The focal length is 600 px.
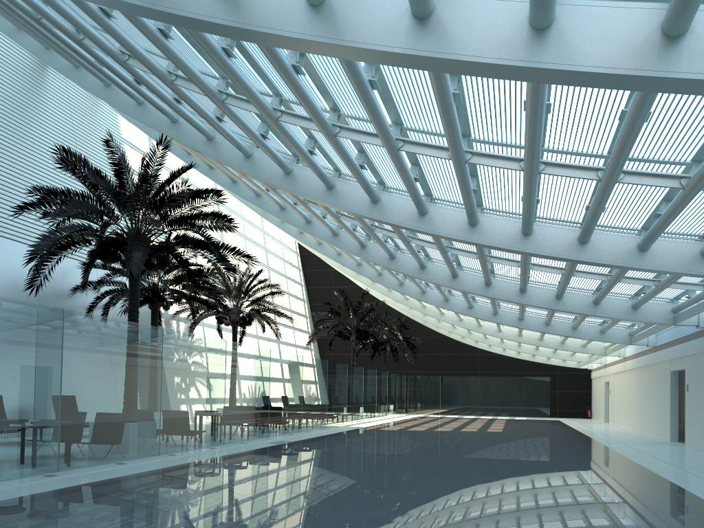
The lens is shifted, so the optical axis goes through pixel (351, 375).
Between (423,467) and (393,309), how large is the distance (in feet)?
105

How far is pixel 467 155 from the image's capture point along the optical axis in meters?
7.97

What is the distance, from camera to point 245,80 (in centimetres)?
773

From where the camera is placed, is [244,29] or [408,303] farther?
[408,303]

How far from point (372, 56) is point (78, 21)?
18.8 feet

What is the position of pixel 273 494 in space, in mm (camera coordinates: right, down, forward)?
(-1064, 1624, 8171)

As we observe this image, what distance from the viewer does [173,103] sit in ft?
35.6

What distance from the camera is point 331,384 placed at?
23.9 meters

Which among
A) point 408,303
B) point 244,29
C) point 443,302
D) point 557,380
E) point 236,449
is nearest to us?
point 244,29

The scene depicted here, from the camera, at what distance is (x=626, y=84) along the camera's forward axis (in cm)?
461

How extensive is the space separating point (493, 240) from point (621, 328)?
1281 cm

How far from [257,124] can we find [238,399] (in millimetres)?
7390

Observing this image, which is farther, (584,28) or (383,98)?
(383,98)

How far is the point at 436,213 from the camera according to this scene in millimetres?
11029

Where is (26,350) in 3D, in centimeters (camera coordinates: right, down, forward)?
(-489, -37, 901)

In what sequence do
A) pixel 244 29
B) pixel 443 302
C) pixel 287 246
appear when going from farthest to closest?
pixel 287 246
pixel 443 302
pixel 244 29

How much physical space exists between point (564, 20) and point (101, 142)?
73.8 feet

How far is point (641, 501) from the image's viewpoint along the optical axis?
8162mm

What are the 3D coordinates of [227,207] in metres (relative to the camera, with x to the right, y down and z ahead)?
(-6.97, -9.36, 33.46)

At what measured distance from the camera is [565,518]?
695cm

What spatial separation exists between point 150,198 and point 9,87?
10083 millimetres

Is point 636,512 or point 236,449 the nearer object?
point 636,512

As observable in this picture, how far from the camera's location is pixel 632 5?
4.49 metres
